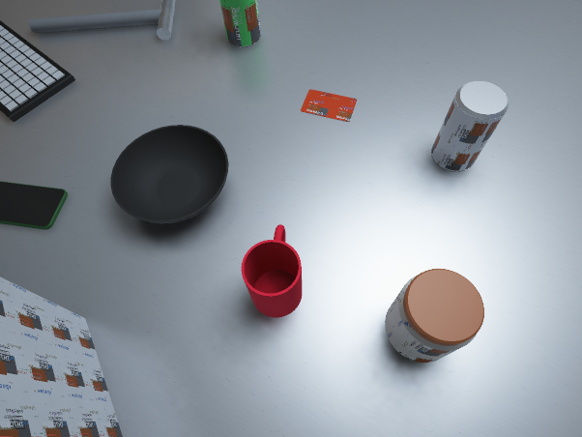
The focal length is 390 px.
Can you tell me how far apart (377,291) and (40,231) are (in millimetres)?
494

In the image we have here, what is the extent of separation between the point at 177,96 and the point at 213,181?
0.208 m

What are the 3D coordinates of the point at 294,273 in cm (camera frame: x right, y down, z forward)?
(0.5, 7.1, 50.8)

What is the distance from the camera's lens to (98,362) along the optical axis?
48.0 cm

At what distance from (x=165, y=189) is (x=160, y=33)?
355 mm

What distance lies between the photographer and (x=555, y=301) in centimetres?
49.9

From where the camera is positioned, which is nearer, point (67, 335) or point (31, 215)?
point (67, 335)

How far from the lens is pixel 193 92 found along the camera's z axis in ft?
2.286

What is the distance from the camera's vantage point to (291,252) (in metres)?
0.454

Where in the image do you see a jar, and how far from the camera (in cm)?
[434, 315], 38.9 cm

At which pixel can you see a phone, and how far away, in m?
(20, 204), 0.588 m

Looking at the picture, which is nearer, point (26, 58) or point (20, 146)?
point (20, 146)

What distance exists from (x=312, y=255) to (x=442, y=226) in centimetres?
18.9

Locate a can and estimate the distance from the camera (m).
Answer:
(469,125), 0.508 m

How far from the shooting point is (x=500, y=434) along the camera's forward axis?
0.432 meters

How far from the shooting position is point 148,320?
0.506 metres

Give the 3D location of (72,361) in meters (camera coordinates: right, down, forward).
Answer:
(-0.236, 0.154, 0.419)

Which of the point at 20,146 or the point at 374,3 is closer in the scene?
the point at 20,146

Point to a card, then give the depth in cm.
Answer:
[329,105], 66.8 cm

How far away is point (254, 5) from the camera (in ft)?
2.264

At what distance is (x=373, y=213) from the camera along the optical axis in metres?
0.568
